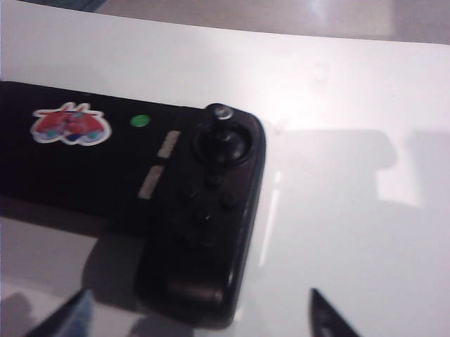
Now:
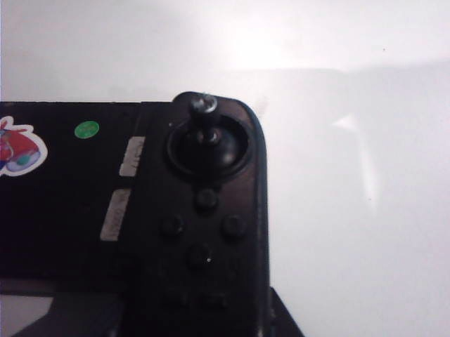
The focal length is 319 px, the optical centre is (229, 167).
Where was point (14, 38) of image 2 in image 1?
[122, 44]
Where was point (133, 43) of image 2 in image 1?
[210, 61]
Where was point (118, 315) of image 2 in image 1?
on the gripper
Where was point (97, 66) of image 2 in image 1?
[180, 73]
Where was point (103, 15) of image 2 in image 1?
[191, 38]
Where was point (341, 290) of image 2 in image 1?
[332, 258]
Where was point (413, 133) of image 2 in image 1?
[418, 161]
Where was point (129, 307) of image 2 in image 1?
on the gripper
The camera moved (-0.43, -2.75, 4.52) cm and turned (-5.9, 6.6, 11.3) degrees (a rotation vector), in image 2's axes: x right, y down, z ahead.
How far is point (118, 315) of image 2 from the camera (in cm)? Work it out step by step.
In image 1: it moves with the camera, so can't triangulate
Depth ≈ 8.2 cm
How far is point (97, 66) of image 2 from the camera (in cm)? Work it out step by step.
In image 1: (180, 73)
Lens distortion: small
Without the rotation = (180, 73) rotated by (5.9, -6.6, -11.3) degrees = (117, 49)
Parallax in x = 117 - 97 = 20 px
Pixels from centre = 117 - 229 = -112 px
Depth = (focal length · move right - pixels from centre · move ahead) / parallax = (319 · (-0.43) - (-112) · 4.52) / 20 = (-137.17 - (-506.24)) / 20 = 369.07 / 20 = 18.5 cm
